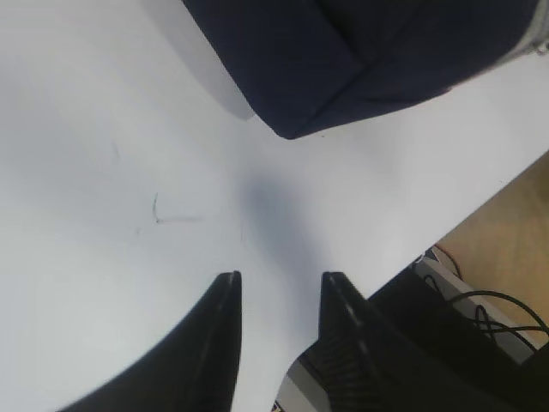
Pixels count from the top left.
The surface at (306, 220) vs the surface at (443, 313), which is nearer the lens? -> The surface at (306, 220), I think.
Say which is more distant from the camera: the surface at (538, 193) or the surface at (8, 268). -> The surface at (538, 193) lies farther out.
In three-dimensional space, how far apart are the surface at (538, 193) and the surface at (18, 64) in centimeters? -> Just about 135.4 cm.
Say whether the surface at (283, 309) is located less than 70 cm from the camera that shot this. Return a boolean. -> True
